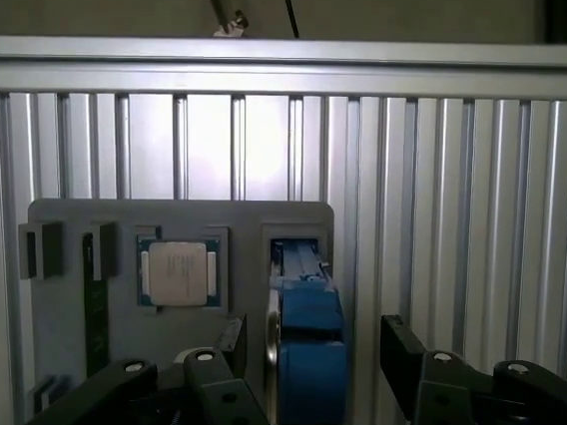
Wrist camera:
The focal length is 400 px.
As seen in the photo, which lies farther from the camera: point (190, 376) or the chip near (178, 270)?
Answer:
the chip near (178, 270)
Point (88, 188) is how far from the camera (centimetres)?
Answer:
approximately 26.7 centimetres
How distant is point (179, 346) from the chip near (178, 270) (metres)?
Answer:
approximately 0.058 metres
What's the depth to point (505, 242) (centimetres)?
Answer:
approximately 27.8 centimetres
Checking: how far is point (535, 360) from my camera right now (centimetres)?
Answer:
approximately 28.5 centimetres
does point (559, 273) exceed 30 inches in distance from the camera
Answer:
no
